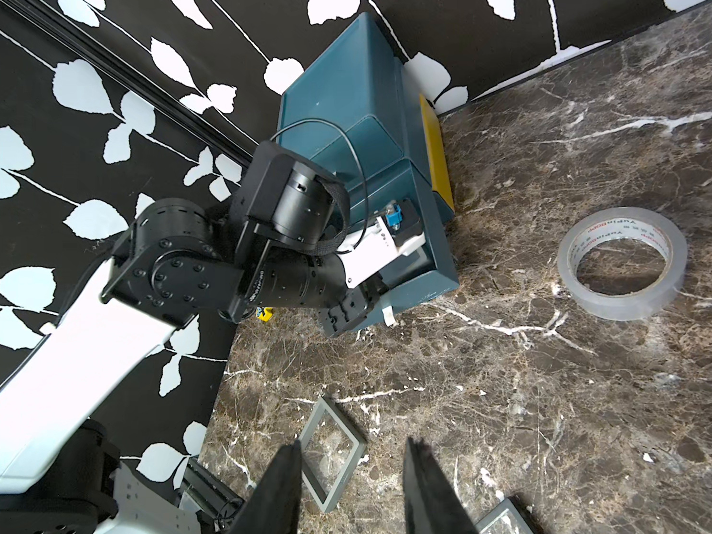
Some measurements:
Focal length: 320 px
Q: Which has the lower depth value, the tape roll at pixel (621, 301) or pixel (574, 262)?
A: The tape roll at pixel (621, 301).
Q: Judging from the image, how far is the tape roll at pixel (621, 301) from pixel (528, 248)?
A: Approximately 13.0 cm.
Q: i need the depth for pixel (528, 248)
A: Approximately 42.2 cm.
